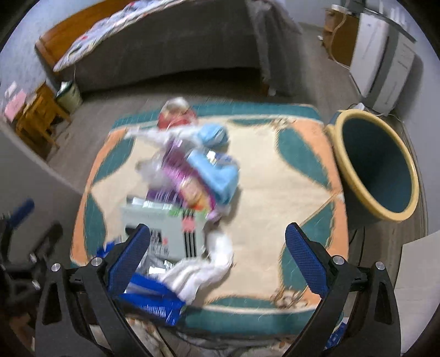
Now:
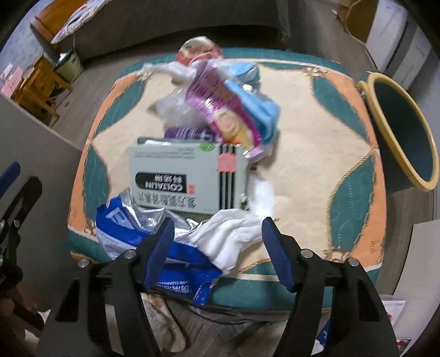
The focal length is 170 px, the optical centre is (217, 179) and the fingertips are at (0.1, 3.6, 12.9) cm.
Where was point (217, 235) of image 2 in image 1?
[180, 276]
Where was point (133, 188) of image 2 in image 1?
[123, 236]
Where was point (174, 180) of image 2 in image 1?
[153, 233]
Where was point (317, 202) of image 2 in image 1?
[272, 249]
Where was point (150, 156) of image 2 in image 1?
[135, 215]
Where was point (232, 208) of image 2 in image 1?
[194, 257]
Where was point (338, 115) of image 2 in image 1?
[300, 167]
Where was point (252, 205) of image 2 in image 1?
[212, 254]
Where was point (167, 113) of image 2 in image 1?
[148, 177]
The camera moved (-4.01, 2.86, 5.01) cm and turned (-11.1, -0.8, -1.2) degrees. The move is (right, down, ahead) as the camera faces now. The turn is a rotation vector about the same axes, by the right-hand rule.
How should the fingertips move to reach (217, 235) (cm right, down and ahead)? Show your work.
In image 1: (180, 276)
Lens distortion: too large to triangulate
Depth by eye ≈ 13.0 cm
Right of the camera = (x - centre x) * depth / focal length = (217 - 217) * 13.0 / 170 = 0.0 cm
Down from the camera = (y - centre y) * depth / focal length = (235 - 179) * 13.0 / 170 = 4.3 cm
Offset = (right, down, depth) - fingertips = (0.0, 4.3, 13.0) - (0.1, 3.6, 12.9) = (-0.1, 0.7, 0.1) cm
Is that point where the fingertips would close? yes
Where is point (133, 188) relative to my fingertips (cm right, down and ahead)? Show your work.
In image 1: (123, 236)
Lens distortion: too large to triangulate
Depth by eye ≈ 18.0 cm
Right of the camera ≈ -9.8 cm
Down from the camera ≈ 1.0 cm
Offset = (right, down, depth) - fingertips = (-9.8, 1.0, 18.0) - (0.1, 3.6, 12.9) = (-9.9, -2.6, 5.1) cm
Is that point where the fingertips would close? no
